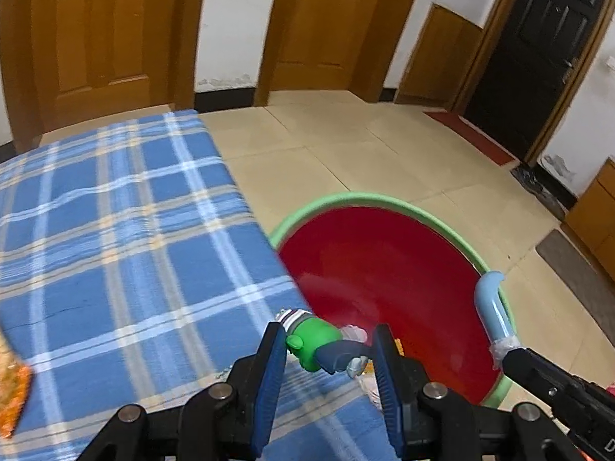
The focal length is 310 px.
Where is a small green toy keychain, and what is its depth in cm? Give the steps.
Position in the image: (315, 341)
Edge pixels: (305, 370), (330, 324)
Size in pixels = sqrt((330 - 305)**2 + (370 - 324)**2) = 52 px
True size ~ 2.2 cm
Depth = focal length * true size / size in pixels = 310 * 2.2 / 52 = 13.1 cm
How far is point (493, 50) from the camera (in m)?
2.07
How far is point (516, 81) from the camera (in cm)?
201.2
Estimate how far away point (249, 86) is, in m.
1.48
